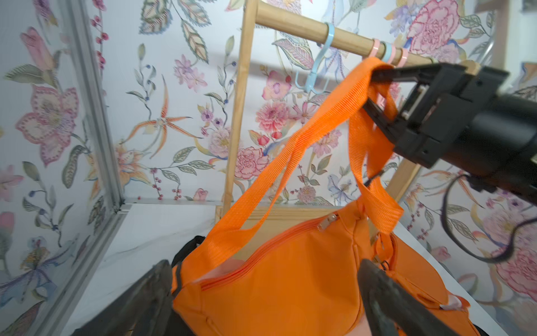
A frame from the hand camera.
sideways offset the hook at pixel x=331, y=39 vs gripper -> Centering the tool tip on the hook at pixel x=331, y=39 calls for a sideways translation of 11.1 centimeters to the right.
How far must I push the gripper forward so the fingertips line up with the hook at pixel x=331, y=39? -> The forward offset of the hook at pixel x=331, y=39 from the gripper's fingertips along the gripper's axis is 31.2 centimeters.
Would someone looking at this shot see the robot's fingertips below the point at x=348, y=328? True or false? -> False.
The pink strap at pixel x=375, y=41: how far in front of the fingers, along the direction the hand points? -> Moving straight along its axis, the tool tip reaches the level of the pink strap at pixel x=375, y=41 after 34.4 centimeters.
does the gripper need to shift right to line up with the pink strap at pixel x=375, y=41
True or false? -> True.
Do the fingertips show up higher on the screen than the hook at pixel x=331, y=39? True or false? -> False.
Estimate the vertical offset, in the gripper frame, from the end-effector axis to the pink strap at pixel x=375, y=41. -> The gripper's vertical error to the pink strap at pixel x=375, y=41, expressed in its own frame, is 12.0 centimeters up.
